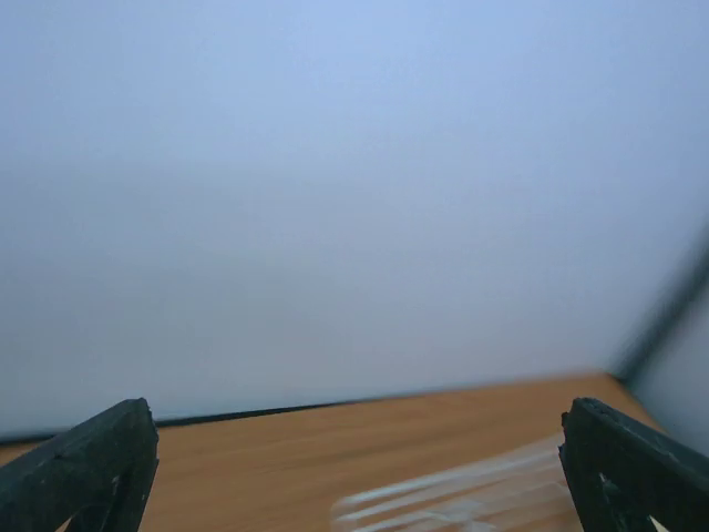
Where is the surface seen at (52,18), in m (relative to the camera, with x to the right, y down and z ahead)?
(-0.243, -0.202, 0.349)

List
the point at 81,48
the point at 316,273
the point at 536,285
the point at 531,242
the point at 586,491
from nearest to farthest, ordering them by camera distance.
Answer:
the point at 586,491 → the point at 81,48 → the point at 316,273 → the point at 531,242 → the point at 536,285

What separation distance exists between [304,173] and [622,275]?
1.900ft

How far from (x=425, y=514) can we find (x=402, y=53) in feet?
1.853

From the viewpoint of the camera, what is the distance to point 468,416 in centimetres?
72.1

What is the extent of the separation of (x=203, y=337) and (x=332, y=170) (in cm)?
28.5

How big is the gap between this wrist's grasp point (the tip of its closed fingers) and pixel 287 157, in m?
0.404

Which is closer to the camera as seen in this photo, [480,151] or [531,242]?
[480,151]

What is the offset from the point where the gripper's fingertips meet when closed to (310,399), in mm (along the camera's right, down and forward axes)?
(-67, 182, 616)

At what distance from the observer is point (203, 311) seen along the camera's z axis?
554 millimetres

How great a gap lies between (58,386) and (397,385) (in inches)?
19.78

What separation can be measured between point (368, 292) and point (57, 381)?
1.404ft

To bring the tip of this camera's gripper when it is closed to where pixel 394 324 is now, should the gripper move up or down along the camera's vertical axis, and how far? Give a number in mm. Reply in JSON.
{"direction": "down", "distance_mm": 51}

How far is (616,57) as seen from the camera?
0.487 meters

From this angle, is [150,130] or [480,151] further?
[480,151]

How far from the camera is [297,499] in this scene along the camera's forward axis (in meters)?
0.568

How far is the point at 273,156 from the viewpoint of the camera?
45.9 centimetres

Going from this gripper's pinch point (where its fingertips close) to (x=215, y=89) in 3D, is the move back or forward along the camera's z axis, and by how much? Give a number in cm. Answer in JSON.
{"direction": "forward", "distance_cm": 31.3}

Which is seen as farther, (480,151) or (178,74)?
(480,151)

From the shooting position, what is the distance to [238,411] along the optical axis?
0.685 metres

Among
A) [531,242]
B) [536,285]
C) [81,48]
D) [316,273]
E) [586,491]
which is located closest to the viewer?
[586,491]

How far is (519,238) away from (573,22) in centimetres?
27.2

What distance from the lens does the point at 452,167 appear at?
520 millimetres

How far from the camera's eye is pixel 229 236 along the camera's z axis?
501 mm

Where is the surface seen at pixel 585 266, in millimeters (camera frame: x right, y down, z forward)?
(375, -1, 688)

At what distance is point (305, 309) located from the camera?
59.4cm

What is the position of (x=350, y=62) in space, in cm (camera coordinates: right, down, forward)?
(0.0, -20.0, 42.3)
